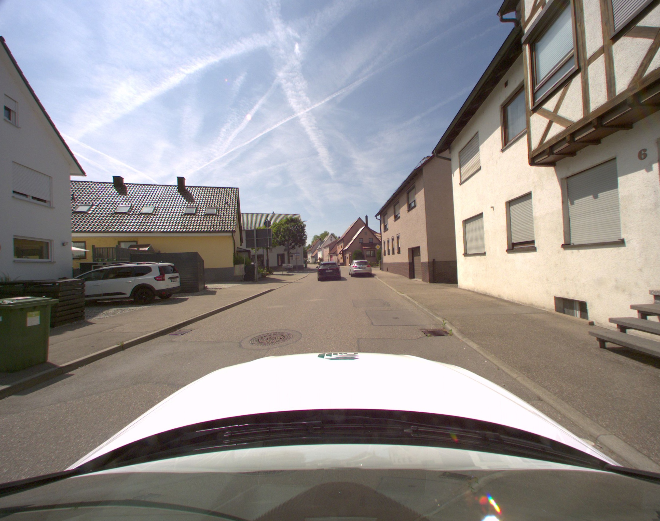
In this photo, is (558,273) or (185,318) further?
(185,318)

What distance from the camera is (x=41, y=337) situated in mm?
3942

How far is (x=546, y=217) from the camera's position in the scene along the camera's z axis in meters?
5.63

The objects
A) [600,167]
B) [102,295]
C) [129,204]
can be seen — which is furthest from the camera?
[129,204]

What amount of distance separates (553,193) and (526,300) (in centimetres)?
268

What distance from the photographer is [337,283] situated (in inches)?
619

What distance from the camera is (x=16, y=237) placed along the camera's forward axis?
32.6ft

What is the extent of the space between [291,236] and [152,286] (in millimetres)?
26334

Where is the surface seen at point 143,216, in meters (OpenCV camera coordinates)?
(-14.15, -3.10, 18.34)

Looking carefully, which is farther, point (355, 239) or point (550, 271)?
point (355, 239)

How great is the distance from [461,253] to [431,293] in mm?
2509

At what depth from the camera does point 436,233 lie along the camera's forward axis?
14077mm

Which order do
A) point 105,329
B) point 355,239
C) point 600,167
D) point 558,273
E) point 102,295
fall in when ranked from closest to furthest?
point 600,167, point 558,273, point 105,329, point 102,295, point 355,239

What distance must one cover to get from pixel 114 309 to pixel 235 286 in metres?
7.02

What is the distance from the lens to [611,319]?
3.60m

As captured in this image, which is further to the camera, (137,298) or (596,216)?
(137,298)

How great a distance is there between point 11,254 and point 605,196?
713 inches

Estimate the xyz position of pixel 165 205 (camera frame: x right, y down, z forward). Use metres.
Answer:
(-13.47, -4.24, 19.70)

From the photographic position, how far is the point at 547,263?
567cm

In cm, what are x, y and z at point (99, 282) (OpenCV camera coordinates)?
(-903, 88, 948)

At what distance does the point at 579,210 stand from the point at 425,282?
31.0 feet

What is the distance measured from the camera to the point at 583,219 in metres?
4.79

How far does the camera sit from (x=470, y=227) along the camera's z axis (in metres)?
9.66
